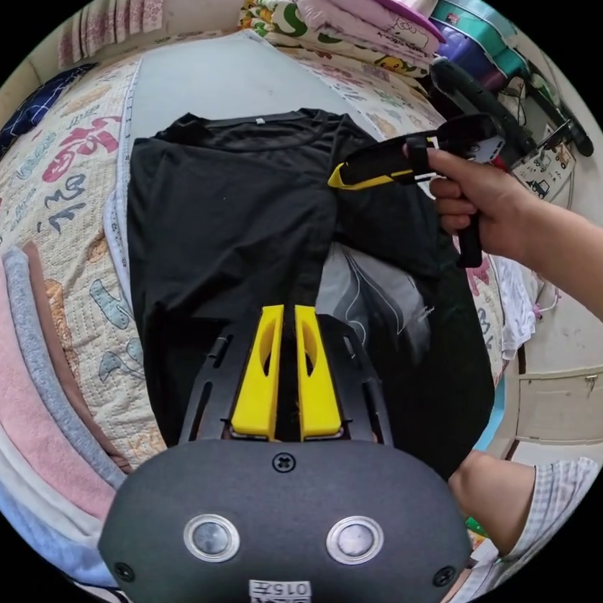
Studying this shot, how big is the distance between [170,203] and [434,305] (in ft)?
1.696

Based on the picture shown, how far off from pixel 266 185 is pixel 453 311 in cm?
46.5

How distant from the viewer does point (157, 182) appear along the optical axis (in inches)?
9.58

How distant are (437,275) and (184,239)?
468 mm

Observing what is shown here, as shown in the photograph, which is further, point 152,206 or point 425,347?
point 425,347

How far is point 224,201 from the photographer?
0.897 ft

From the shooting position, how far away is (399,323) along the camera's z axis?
0.331 meters

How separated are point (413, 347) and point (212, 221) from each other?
15.56 inches

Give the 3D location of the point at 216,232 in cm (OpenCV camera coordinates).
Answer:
(-12.0, -9.9, 26.1)

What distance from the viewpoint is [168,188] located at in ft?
0.815

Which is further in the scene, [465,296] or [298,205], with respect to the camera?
[465,296]

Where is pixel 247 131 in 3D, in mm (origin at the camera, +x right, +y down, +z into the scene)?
(-100, -339, 307)

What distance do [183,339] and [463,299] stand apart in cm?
58.3

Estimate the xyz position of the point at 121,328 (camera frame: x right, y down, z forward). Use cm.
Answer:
(-26.1, 3.9, 21.9)

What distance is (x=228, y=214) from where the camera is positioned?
27.1 centimetres

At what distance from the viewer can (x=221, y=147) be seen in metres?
0.284

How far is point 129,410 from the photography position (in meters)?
0.203

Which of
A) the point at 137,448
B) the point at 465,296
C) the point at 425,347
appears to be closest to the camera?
the point at 137,448

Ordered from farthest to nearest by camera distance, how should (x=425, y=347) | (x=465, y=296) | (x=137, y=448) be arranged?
(x=465, y=296) > (x=425, y=347) > (x=137, y=448)

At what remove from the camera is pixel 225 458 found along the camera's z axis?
0.045 metres

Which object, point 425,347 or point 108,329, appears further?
point 425,347

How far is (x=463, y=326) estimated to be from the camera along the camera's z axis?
39.2cm

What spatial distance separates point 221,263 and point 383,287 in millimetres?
264
